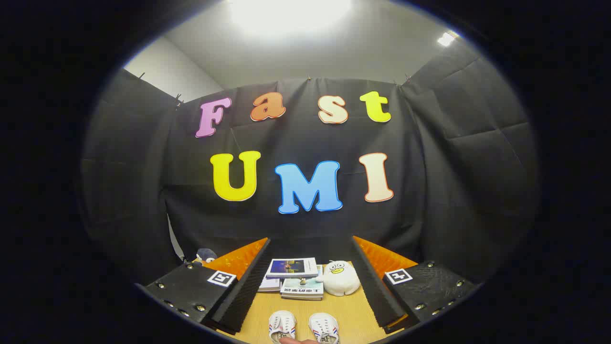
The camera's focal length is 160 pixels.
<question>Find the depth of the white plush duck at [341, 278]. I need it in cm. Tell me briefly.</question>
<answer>Looks like 47.4 cm.</answer>
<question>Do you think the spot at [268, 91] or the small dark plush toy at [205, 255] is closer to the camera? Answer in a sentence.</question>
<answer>It's the small dark plush toy at [205, 255].</answer>
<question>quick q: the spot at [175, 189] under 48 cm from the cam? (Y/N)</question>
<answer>N</answer>
